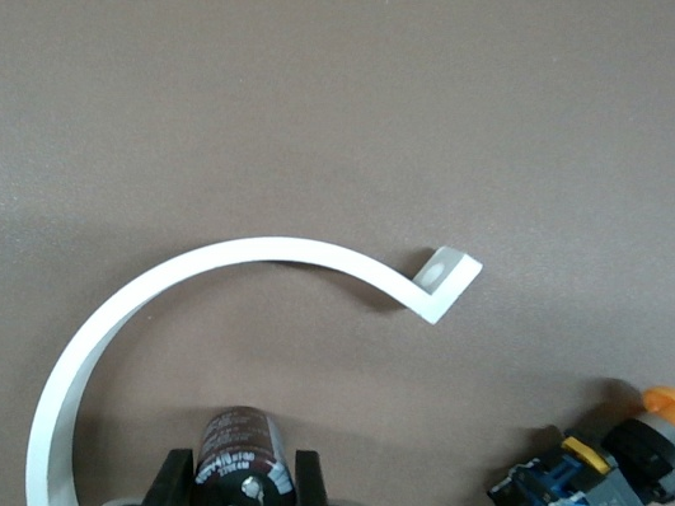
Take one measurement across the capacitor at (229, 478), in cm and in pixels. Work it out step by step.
Physical size ≈ 2.7 cm
Opposite edges: (195, 478), (291, 478)
Size in pixels = 291 − 195 = 96 px
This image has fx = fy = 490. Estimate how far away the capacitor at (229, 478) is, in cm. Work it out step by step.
Depth = focal length × physical size / size in pixels = 490 × 2.7 / 96 = 13.8 cm
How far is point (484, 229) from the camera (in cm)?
18.1
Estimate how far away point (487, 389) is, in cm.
18.7
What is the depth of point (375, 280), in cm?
15.4
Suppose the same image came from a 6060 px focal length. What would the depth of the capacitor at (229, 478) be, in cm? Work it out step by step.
Depth = focal length × physical size / size in pixels = 6060 × 2.7 / 96 = 170.4 cm
